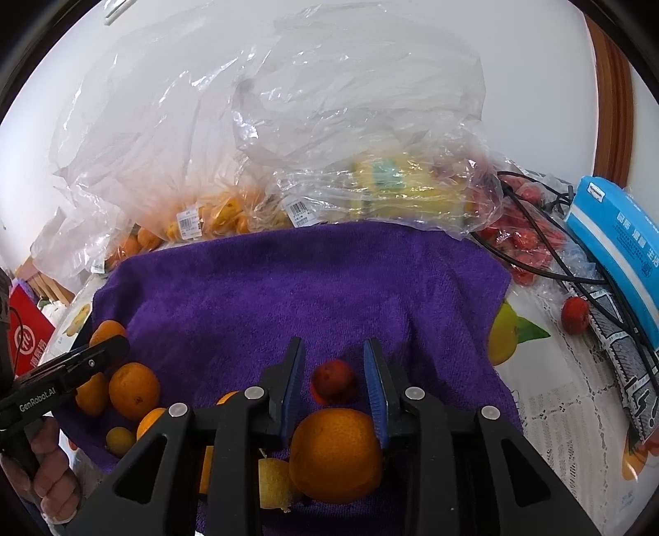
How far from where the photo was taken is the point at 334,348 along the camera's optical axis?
153 mm

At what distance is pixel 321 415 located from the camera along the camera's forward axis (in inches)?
3.49

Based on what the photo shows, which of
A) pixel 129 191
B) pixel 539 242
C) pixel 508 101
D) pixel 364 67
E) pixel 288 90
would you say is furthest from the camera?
pixel 508 101

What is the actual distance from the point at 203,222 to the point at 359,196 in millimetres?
193

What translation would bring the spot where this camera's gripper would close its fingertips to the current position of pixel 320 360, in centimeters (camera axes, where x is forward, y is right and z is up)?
(1.9, -1.0, -1.2)

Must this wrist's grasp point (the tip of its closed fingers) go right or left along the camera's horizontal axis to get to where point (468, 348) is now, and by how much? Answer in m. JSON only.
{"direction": "right", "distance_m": 0.059}

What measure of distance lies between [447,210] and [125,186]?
0.941 feet

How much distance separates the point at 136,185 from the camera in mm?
189

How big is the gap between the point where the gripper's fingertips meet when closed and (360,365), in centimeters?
2.2

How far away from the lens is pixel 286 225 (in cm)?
23.1

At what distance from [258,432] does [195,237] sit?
0.28 meters

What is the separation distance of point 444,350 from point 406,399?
45 mm

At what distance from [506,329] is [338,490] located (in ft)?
0.45

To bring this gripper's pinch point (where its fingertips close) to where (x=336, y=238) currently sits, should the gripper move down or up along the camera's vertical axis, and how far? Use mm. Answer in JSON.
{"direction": "up", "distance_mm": 69}

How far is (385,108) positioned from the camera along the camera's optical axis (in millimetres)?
123

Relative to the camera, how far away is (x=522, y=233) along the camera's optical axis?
16.1 cm

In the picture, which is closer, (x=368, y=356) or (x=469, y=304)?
(x=368, y=356)

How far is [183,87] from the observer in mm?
122

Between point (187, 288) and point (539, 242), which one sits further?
point (187, 288)

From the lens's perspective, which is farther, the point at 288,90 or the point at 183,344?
the point at 183,344

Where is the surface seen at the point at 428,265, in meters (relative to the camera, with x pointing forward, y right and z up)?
(0.154, 0.060, 0.010)

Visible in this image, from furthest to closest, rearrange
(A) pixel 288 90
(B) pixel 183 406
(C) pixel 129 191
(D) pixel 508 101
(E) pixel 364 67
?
(D) pixel 508 101 > (C) pixel 129 191 > (A) pixel 288 90 > (E) pixel 364 67 > (B) pixel 183 406

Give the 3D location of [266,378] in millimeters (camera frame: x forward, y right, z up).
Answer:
(88, -26, -37)

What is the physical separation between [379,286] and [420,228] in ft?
0.17

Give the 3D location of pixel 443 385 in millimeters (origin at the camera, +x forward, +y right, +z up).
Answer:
(98, 48, -46)

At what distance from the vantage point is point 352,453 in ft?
0.24

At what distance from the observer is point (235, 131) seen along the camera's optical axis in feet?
0.58
